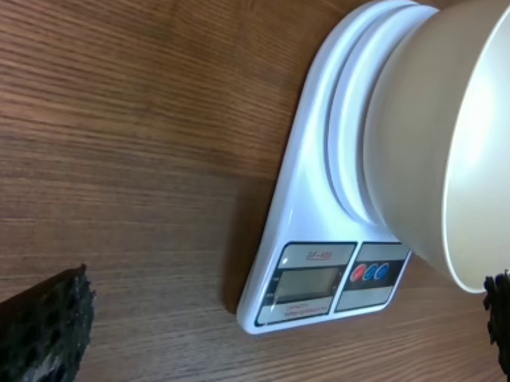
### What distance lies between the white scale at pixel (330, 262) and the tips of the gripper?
roughly 184 mm

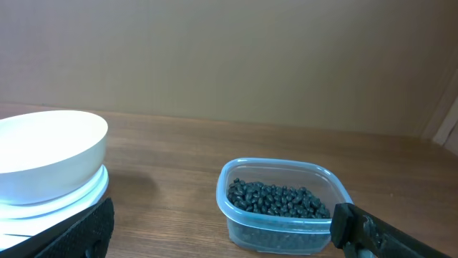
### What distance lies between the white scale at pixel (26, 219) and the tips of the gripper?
roughly 306 mm

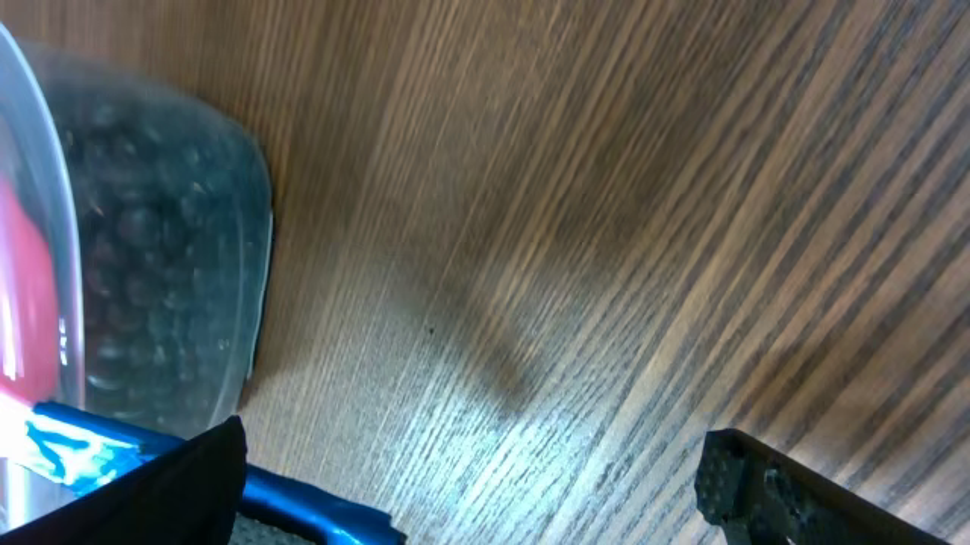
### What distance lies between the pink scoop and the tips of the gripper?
roughly 94 mm

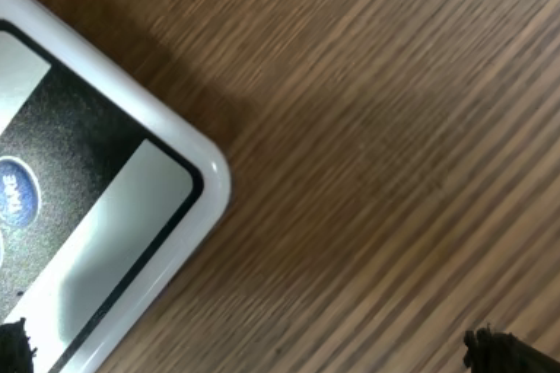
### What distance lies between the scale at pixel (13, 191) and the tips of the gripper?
roughly 62 mm

